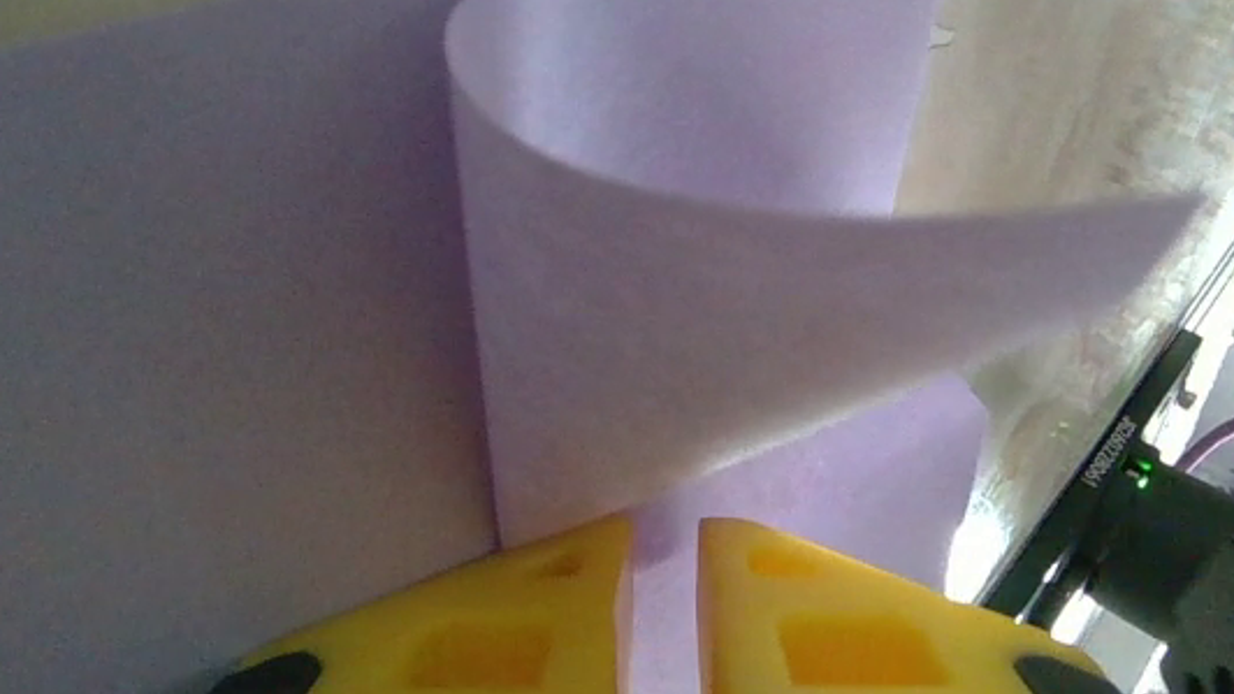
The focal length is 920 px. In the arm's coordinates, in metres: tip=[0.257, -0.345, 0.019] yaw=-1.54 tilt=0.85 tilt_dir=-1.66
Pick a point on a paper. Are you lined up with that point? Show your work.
Paper: pixel (209, 418)
Going straight down, the gripper lands at: (663, 561)
Error right in the picture ≈ -0.034 m
Error up in the picture ≈ 0.039 m
Picture right, in the arm's axes = (cos(yaw), sin(yaw)) = (cos(-1.54), sin(-1.54)) = (0.031, -1.000)
Picture up, in the arm's axes = (-sin(yaw), cos(yaw)) = (1.000, 0.031)
Move = error right · picture right + error up · picture up = -0.034 · (0.031, -1.000) + 0.039 · (1.000, 0.031) = (0.038, 0.035) m
Goal = tip + move = (0.257, -0.345) + (0.038, 0.035) = (0.295, -0.310) m
Distance to move = √(0.038² + 0.035²) = 0.052 m
Lined up (within 0.02 m)? 0.052 ≥ 0.02, so no
